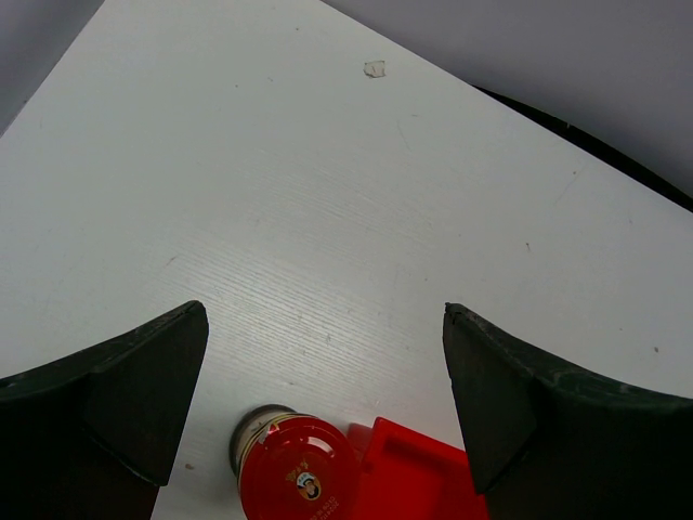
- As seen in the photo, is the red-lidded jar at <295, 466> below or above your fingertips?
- Below
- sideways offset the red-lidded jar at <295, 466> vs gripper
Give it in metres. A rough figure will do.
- Left: 0.02 metres
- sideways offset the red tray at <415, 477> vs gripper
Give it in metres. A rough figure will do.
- Right: 0.07 metres
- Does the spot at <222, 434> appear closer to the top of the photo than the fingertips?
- No
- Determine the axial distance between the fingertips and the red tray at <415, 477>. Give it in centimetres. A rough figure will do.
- 1 centimetre
